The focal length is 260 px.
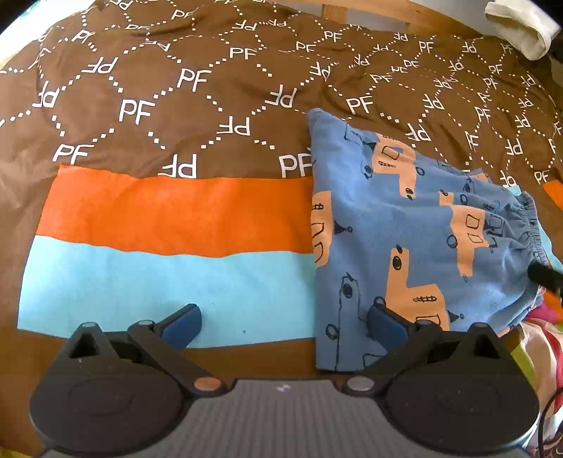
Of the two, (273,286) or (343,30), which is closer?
(273,286)

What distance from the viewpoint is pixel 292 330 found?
145 millimetres

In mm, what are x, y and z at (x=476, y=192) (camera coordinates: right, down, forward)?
(175, -48, 188)

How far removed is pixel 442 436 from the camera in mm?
35

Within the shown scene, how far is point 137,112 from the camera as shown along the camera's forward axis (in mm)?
180

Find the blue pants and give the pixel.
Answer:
[405, 240]

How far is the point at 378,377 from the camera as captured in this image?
0.062 m

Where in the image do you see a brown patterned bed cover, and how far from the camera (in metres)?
(218,81), 0.220 metres

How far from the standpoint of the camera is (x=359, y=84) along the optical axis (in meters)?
0.275

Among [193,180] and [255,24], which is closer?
[193,180]

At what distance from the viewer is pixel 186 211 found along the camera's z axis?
17.8 cm

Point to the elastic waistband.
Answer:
[528, 226]

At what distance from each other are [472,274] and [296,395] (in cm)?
16.2

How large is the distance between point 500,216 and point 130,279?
10.94 inches

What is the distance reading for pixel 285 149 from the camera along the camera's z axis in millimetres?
224

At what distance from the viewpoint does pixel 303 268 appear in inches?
6.75

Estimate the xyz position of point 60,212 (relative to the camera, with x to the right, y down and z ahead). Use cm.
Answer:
(-14.7, -2.1, 12.3)

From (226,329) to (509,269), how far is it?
21.3 centimetres

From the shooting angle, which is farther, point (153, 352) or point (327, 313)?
point (327, 313)

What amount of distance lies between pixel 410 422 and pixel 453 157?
301 mm
